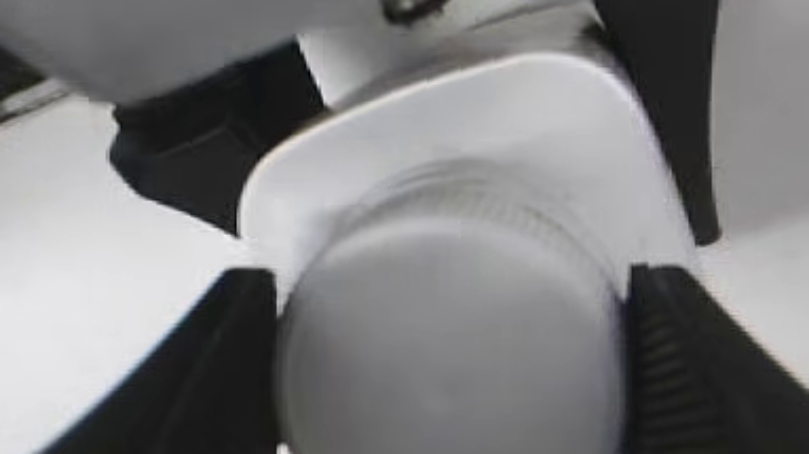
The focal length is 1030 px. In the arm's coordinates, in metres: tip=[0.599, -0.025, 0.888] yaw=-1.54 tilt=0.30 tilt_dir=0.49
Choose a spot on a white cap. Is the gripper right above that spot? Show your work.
White cap: at (450, 391)
Where the gripper would land: (455, 347)
Error right in the image ≈ 0.002 m
Error up in the image ≈ 0.004 m
Image right, in the arm's axes = (cos(yaw), sin(yaw)) = (cos(-1.54), sin(-1.54)) = (0.031, -1.000)
Image up, in the arm's axes = (-sin(yaw), cos(yaw)) = (1.000, 0.031)
Move = error right × image right + error up × image up = 0.002 × (0.031, -1.000) + 0.004 × (1.000, 0.031) = (0.004, -0.002) m
New position = tip + move = (0.599, -0.025) + (0.004, -0.002) = (0.603, -0.027) m
Distance to move = √(0.004² + (-0.002)²) = 0.004 m
Lined up (within 0.02 m)? 0.004 < 0.02, so yes
